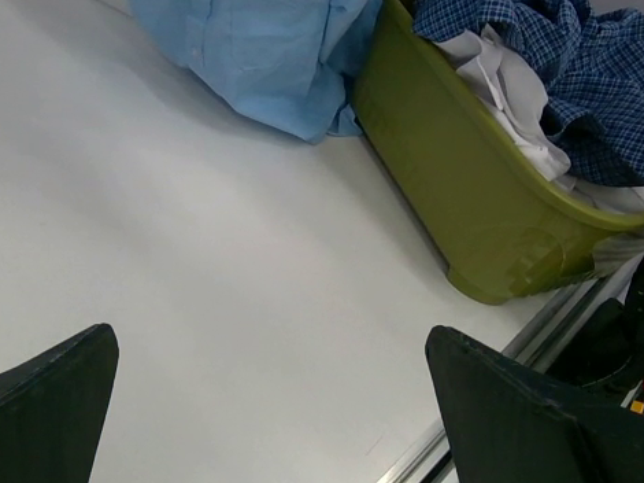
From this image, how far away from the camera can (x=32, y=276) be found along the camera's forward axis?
0.42 metres

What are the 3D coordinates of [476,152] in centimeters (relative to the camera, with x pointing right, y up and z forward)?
(13.7, 7.8, 49.4)

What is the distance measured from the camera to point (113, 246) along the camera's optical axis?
46.3 cm

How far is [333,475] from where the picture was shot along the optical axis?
0.40m

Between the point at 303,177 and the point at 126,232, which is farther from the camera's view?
the point at 303,177

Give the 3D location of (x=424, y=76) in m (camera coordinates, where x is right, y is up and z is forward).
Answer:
(0.098, 0.159, 0.534)

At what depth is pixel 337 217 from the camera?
0.58 m

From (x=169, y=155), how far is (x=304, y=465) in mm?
338

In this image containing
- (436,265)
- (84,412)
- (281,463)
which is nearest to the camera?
(84,412)

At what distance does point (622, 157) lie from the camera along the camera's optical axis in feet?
1.53

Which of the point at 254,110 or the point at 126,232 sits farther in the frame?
the point at 254,110

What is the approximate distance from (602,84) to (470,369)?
0.46 metres

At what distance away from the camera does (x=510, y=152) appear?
0.45 meters

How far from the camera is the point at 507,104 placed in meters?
0.48

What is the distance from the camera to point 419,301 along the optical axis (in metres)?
0.54

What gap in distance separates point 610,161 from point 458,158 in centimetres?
12.6

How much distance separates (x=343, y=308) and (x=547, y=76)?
282mm

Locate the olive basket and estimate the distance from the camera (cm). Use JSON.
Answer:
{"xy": [459, 202], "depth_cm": 52.9}
